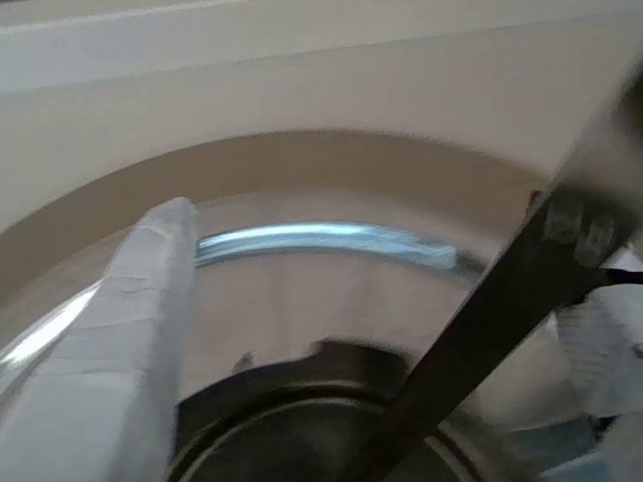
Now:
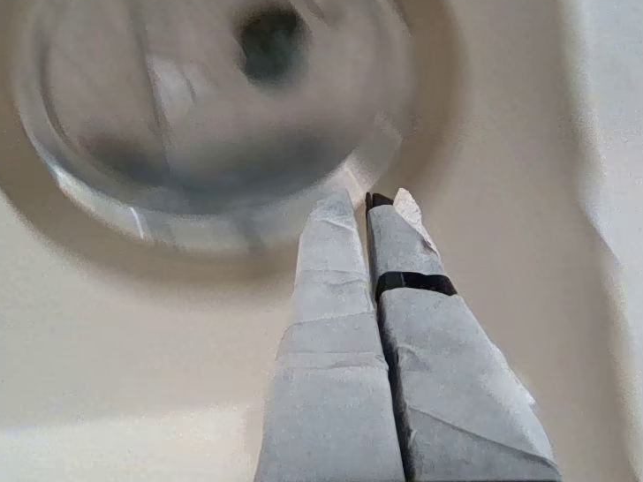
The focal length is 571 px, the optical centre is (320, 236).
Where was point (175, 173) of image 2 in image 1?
out of view
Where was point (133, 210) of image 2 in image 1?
out of view
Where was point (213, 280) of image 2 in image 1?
out of view
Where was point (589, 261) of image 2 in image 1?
out of view
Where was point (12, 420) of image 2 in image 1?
out of view
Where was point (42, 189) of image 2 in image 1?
out of view
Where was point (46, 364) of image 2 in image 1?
out of view
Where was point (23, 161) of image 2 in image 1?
out of view
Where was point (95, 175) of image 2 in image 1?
out of view
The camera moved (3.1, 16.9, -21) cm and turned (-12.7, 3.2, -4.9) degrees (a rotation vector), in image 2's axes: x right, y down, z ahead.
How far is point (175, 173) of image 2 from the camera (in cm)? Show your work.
In image 1: out of view, so can't triangulate
Estimated depth: about 34.6 cm
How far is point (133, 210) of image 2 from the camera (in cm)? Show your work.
In image 1: out of view, so can't triangulate
Estimated depth: about 33.7 cm
